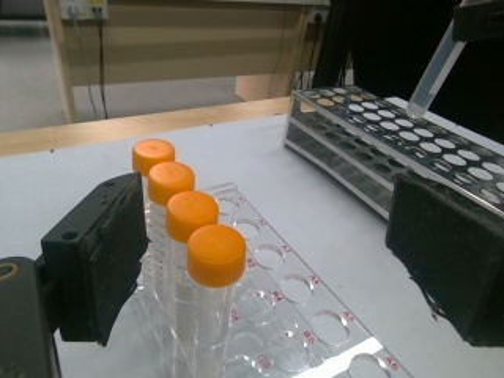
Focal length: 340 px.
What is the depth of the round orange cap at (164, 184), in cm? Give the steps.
Physical size ≈ 1.9 cm
Edge pixels: (148, 184), (192, 184)
Size in the image = 192 - 148 = 44 px
Distance from the camera = focal length × physical size / size in the image = 340 × 1.9 / 44 = 14.7 cm
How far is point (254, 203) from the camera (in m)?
0.337
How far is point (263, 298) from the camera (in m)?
0.165
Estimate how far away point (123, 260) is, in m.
0.081
